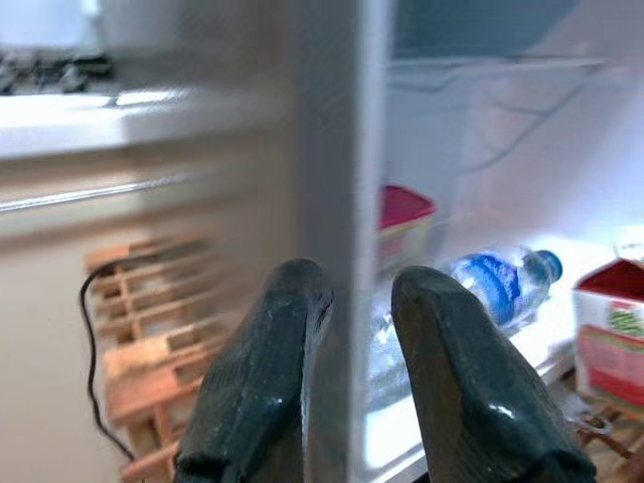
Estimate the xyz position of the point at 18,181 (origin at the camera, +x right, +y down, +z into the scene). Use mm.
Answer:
(-332, -65, 438)

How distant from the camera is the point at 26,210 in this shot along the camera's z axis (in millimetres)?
452

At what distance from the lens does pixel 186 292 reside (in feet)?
1.238

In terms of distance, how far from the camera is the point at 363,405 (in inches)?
6.86

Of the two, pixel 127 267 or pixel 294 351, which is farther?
pixel 127 267

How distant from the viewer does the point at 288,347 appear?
0.212ft

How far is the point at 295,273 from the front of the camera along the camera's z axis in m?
0.093

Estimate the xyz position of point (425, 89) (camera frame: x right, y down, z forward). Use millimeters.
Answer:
(95, -147, 392)

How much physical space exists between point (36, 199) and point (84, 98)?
5.17 inches

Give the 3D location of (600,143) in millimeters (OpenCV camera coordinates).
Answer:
(263, -94, 390)

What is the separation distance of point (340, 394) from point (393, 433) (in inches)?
3.44

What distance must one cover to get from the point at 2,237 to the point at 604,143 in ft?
2.083

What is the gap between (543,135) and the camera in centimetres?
43.2

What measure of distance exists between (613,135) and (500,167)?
0.120 m

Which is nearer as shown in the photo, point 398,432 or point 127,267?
point 398,432

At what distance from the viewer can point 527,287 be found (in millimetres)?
288

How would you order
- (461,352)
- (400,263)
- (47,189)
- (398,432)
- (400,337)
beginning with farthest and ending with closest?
(47,189)
(400,263)
(398,432)
(400,337)
(461,352)

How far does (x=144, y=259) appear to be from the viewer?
0.499 meters

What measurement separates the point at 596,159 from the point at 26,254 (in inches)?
24.52

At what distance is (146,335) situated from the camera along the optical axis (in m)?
0.372

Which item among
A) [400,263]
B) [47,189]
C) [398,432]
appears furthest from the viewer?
[47,189]

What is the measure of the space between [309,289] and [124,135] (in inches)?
18.23

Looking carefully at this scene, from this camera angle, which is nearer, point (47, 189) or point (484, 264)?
point (484, 264)
